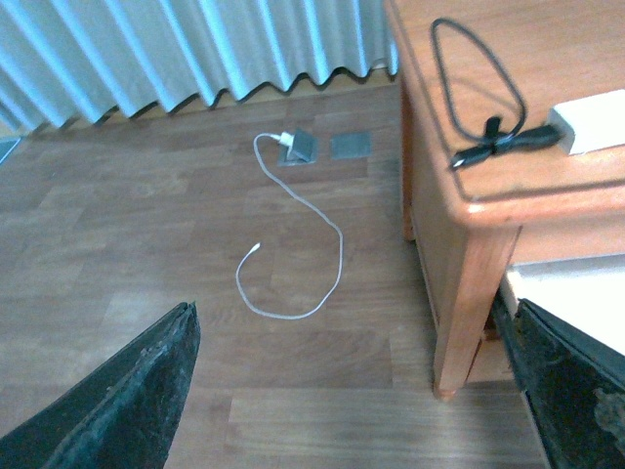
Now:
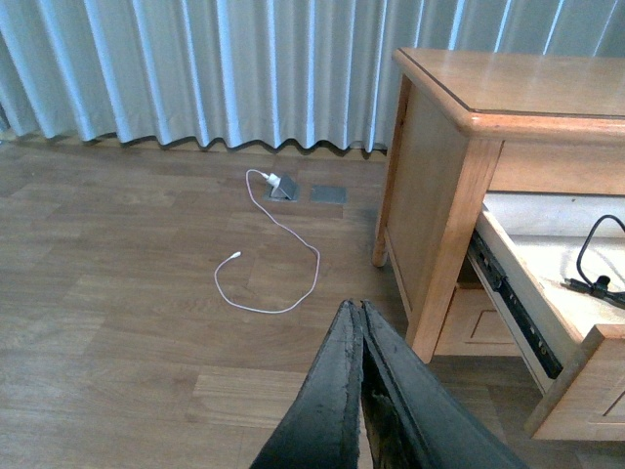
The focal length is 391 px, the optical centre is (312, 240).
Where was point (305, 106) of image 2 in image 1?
[309, 36]
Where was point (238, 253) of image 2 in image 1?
[258, 244]
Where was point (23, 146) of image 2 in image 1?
[40, 140]
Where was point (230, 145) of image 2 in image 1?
[237, 97]
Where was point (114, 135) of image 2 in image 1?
[119, 109]
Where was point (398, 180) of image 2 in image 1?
[414, 165]
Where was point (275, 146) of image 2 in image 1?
[285, 88]
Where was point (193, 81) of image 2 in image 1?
[177, 37]
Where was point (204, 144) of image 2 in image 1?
[209, 102]
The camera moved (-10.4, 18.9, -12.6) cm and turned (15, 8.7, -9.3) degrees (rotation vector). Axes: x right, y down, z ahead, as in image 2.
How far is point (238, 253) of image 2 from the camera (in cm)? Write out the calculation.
Same point in image 1: (258, 244)
Lens distortion: small
With the camera's turn undone = (258, 244) rotated by (-15, -8.7, 9.3) degrees = (184, 336)
Disparity in y = 336 - 253 = 83 px
Pixels from centre = 336 - 240 = 96 px
Depth = (focal length * move down - pixels from centre * move ahead) / disparity = (391 * 18.9 - 96 * (-12.6)) / 83 = (7389.9 - (-1209.6)) / 83 = 8599.5 / 83 = 103.6 cm
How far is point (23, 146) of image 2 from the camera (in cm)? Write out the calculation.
Same point in image 1: (40, 140)
Lens distortion: small
With the camera's turn undone = (40, 140) rotated by (-15, -8.7, 9.3) degrees = (-28, 188)
Disparity in x = -28 - 23 = -51 px
Pixels from centre = -28 - 312 = -340 px
Depth = (focal length * move right - pixels from centre * move ahead) / disparity = (391 * (-10.4) - (-340) * (-12.6)) / (-51) = (-4066.4 - 4284) / (-51) = -8350.4 / (-51) = 163.7 cm
